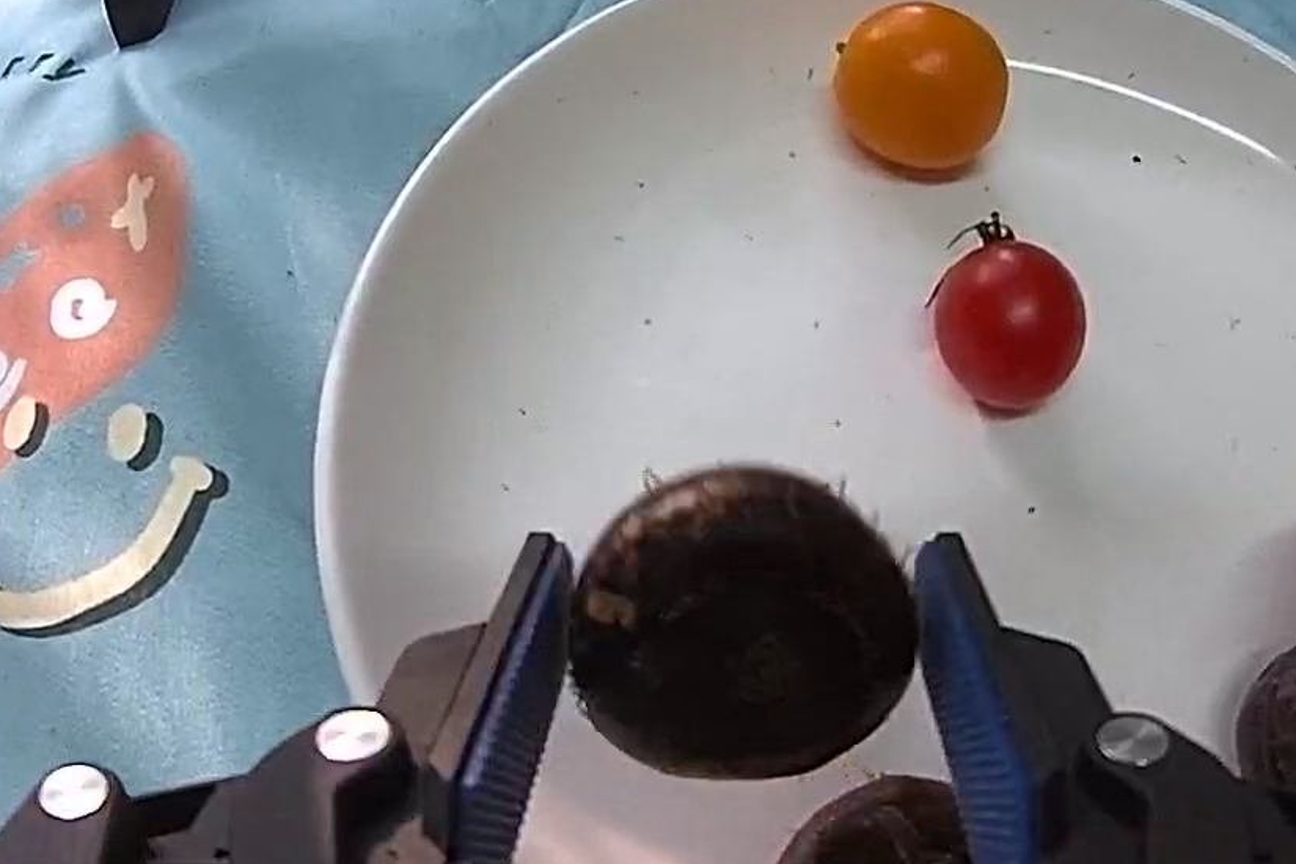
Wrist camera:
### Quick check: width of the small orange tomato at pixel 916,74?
About 0.039 m

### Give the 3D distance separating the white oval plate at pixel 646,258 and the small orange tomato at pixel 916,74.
About 0.071 m

